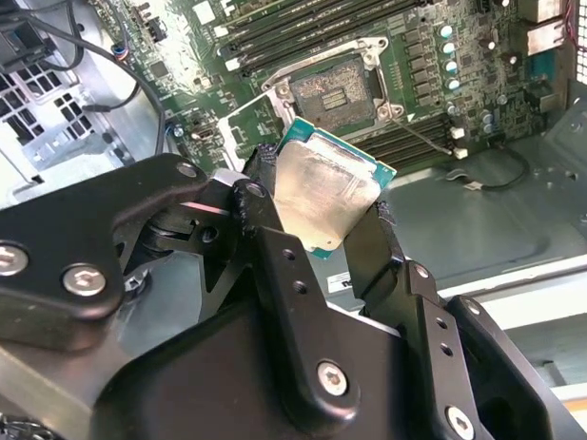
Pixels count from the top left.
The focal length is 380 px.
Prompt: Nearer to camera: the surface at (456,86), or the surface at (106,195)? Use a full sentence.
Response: Of the surface at (456,86) and the surface at (106,195), the lower depth value goes to the surface at (106,195).

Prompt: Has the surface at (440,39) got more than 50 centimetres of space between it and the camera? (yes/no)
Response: No

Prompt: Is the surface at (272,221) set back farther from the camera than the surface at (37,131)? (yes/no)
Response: No

